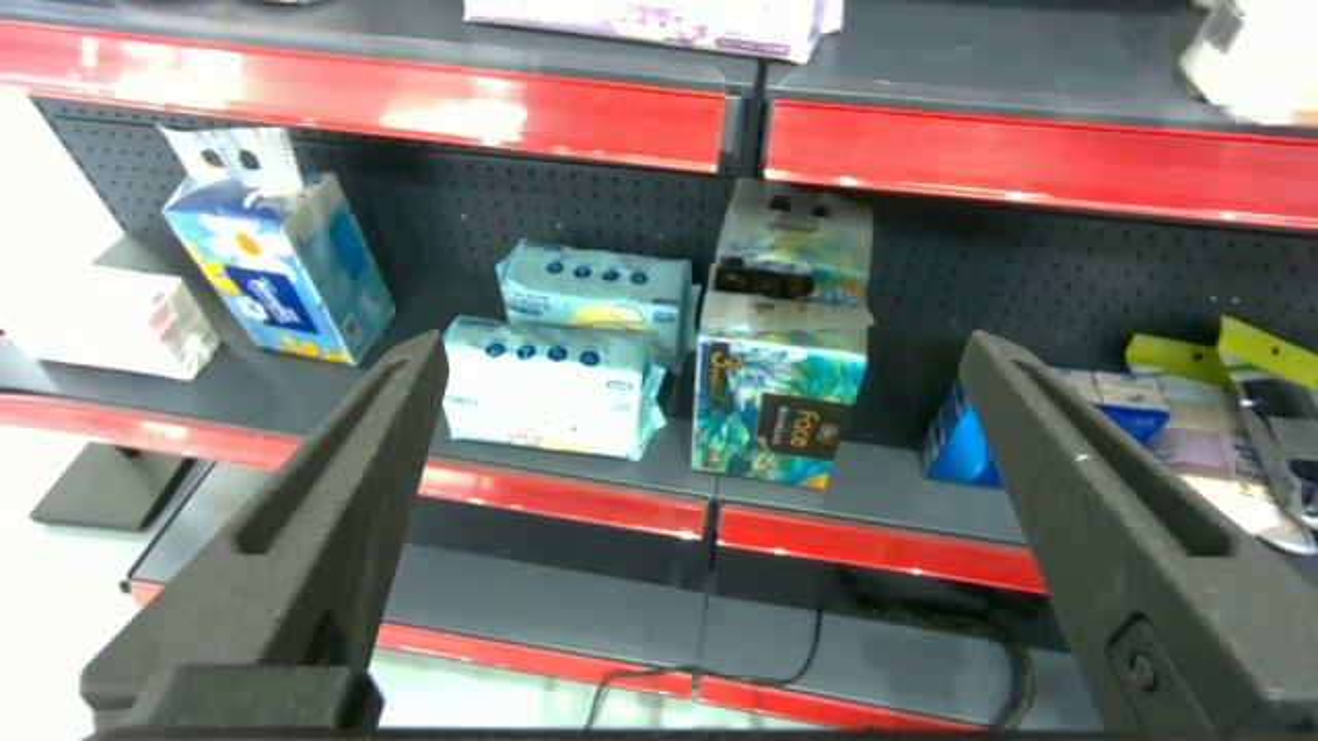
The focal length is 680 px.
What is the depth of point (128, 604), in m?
1.287
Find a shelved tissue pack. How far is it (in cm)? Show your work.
Location: (550, 390)
Opposite edges: (547, 448), (560, 327)
Span in pixels = √((560 − 547)² + (448 − 327)²) = 122 px
True span ≈ 11.7 cm
Distance = focal length × true span / span in pixels = 680 × 11.7 / 122 = 65.2 cm
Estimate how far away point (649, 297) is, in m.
0.684
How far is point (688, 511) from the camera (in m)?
0.641
